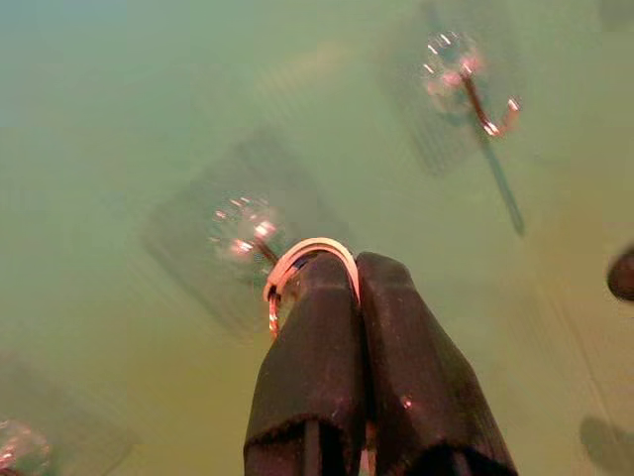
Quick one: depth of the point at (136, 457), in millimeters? Close to 141 mm.
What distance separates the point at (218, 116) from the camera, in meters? Around 0.117 m.
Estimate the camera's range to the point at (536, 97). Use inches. 6.0 in or so.
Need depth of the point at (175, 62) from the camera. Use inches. Its depth is about 4.3 in.
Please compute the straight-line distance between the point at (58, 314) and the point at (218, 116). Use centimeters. I'd say 7.5 cm.
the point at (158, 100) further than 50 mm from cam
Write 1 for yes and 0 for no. 1
